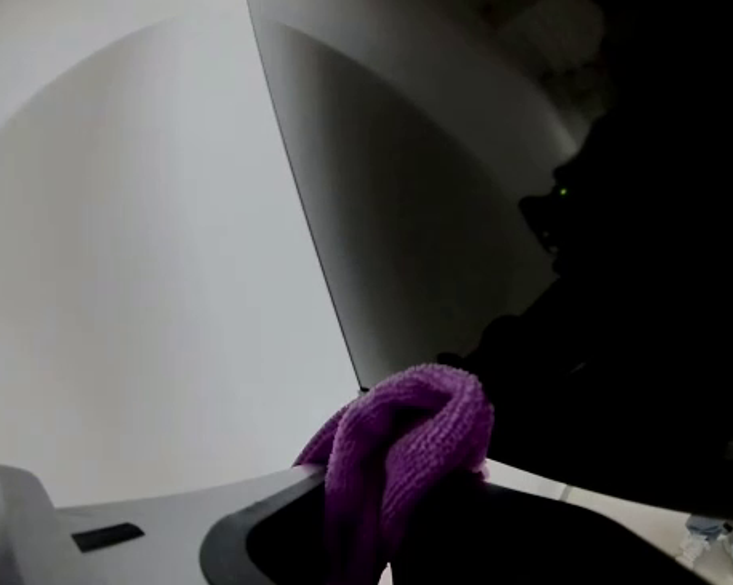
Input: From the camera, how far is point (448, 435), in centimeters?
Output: 6.3 centimeters or so.
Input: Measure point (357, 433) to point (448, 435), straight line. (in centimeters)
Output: My estimate is 3.1 centimeters.
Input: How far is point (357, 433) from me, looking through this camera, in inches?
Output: 2.9 inches.
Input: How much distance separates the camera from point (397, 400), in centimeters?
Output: Depth: 7.7 centimeters.
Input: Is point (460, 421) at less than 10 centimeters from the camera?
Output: yep
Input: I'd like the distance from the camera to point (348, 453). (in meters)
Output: About 0.070 meters from the camera.
